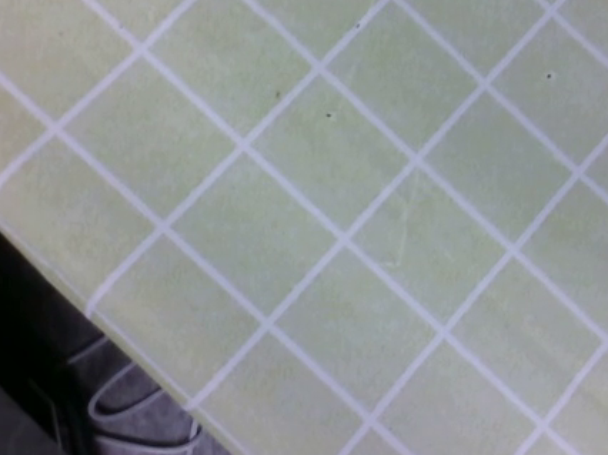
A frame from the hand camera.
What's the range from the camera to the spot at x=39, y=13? 30.1 centimetres.
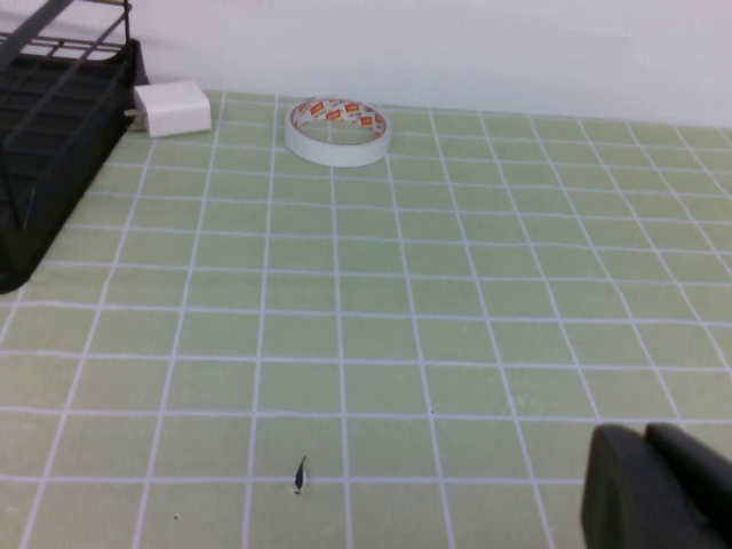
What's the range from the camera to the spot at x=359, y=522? 34.2 centimetres.
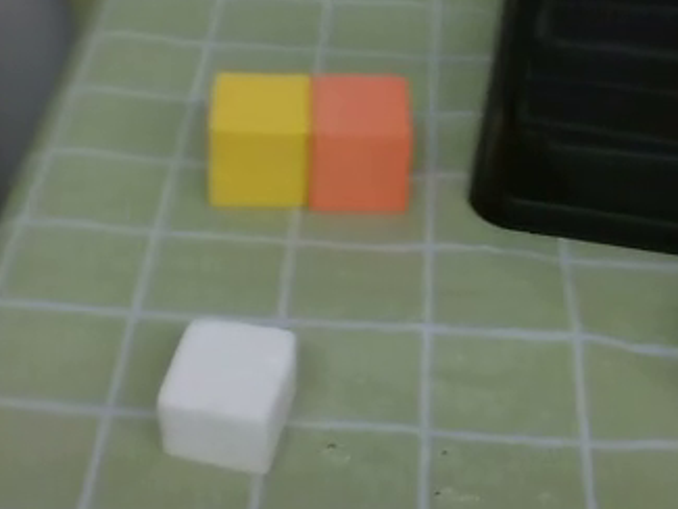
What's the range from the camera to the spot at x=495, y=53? 55.7 centimetres.
